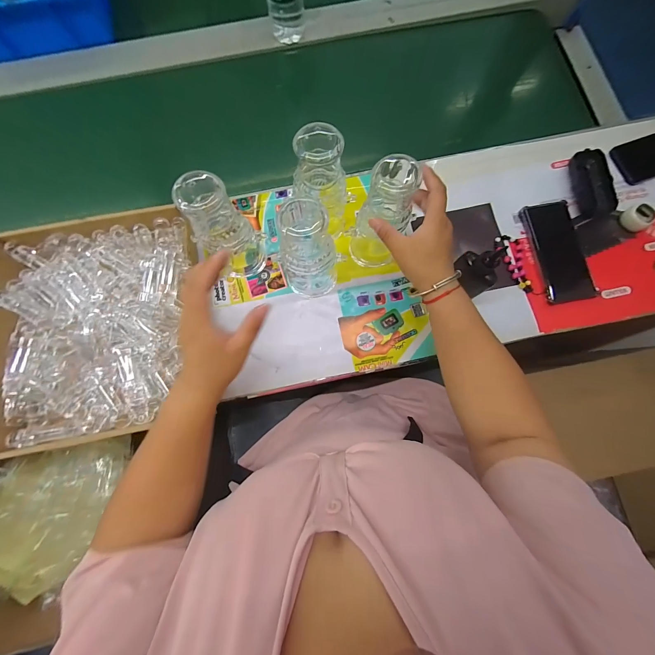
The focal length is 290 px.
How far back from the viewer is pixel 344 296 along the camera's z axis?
0.461 meters

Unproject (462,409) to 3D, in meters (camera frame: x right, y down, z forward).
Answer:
(0.169, 0.103, 0.362)

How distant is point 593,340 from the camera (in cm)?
67.5

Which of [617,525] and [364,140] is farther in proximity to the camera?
[364,140]

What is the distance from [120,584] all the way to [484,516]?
0.313m

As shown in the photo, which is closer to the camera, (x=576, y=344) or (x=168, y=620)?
(x=168, y=620)

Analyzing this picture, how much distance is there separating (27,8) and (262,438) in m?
0.862

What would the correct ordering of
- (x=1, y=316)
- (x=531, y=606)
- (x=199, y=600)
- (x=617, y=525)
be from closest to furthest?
(x=531, y=606)
(x=199, y=600)
(x=617, y=525)
(x=1, y=316)

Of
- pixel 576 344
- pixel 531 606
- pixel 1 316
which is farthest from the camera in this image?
pixel 576 344

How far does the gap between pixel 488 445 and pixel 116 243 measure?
579 mm

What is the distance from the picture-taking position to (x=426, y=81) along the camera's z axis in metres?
0.755

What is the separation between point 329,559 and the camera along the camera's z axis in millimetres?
227

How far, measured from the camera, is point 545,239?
471mm

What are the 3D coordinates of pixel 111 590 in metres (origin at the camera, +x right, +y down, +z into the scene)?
(-0.183, 0.223, 0.246)

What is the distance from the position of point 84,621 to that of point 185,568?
7.6 centimetres

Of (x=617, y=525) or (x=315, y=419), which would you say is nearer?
(x=617, y=525)

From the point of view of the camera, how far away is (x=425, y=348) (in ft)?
1.456

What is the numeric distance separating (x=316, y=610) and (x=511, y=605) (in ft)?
0.405

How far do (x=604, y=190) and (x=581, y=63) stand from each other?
0.398 meters

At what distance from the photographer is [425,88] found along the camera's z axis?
768 millimetres

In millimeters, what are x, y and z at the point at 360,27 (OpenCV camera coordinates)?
(66, -607, 585)

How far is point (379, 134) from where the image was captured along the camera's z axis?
0.863 m

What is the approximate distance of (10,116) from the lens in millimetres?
692
